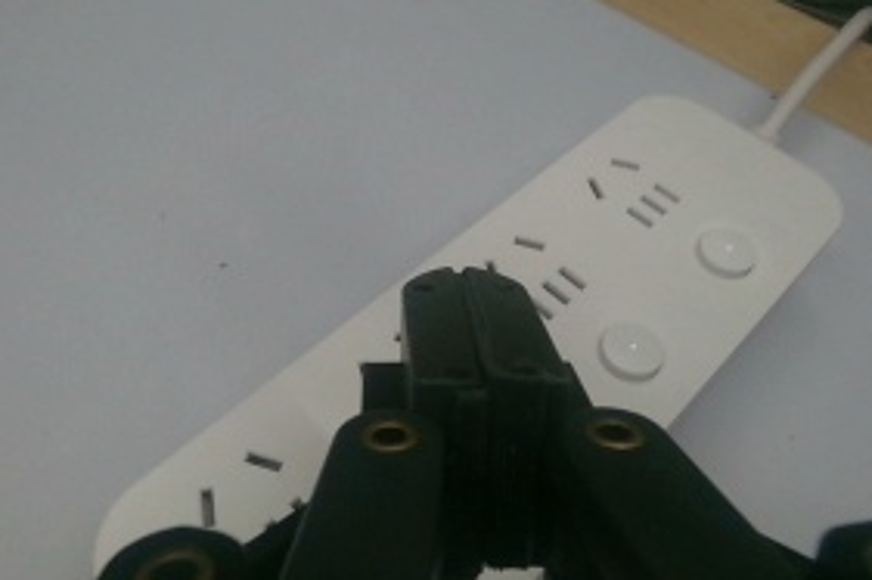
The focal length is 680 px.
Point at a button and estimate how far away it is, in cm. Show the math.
Position in the image: (631, 352)
Edges: (600, 352), (662, 352)
Size in pixels = 662 - 600 = 62 px
True size ≈ 1.4 cm
Distance = focal length * true size / size in pixels = 680 * 1.4 / 62 = 15.4 cm
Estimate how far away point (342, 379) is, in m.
0.15
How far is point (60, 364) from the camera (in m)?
0.18
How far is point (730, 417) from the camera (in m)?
0.18
